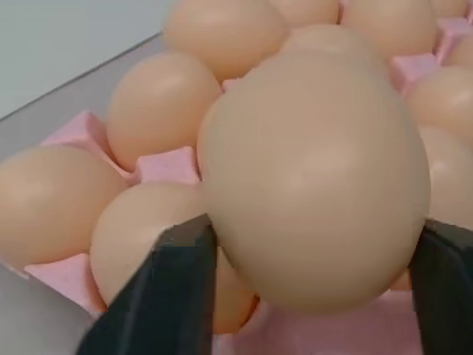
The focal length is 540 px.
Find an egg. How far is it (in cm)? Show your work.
Position in the image: (41, 199)
Opposite edges: (7, 261), (77, 148)
Size in pixels = sqrt((77 - 7)**2 + (261 - 148)**2) = 133 px
True size ~ 3.6 cm
Depth = focal length * true size / size in pixels = 540 * 3.6 / 133 = 14.6 cm
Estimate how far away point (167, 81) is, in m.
0.165
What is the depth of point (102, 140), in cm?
17.4
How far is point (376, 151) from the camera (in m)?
0.090
